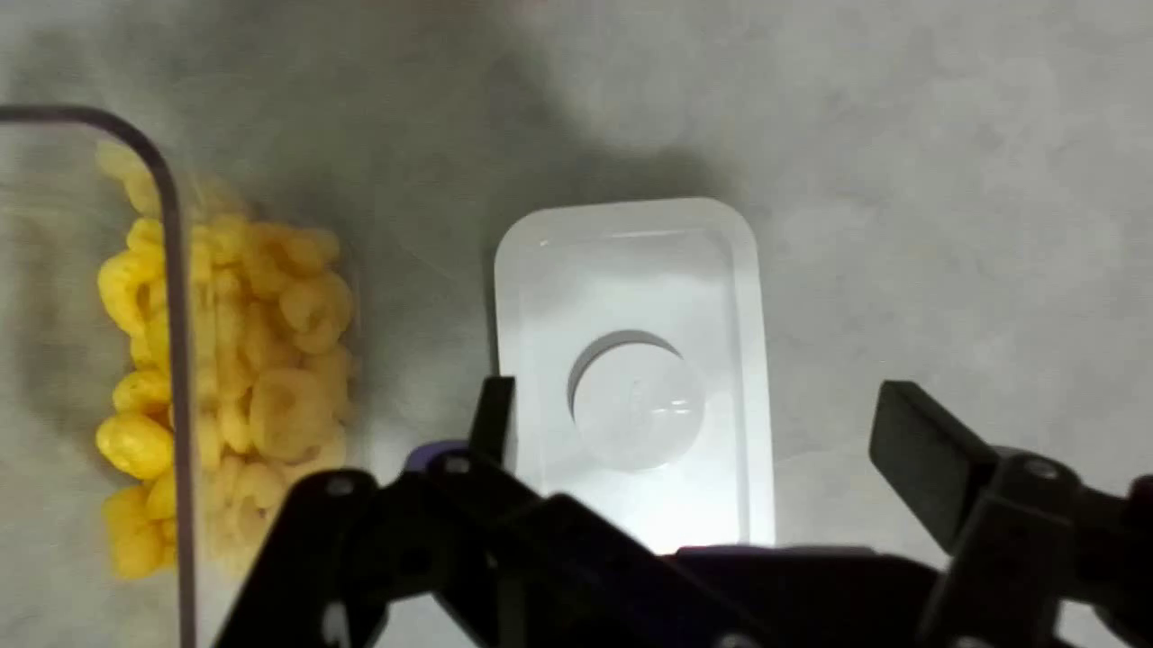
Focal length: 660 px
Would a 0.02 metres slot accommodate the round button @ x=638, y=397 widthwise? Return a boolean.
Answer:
False
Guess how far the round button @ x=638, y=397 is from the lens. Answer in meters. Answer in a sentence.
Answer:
That's 0.298 metres.
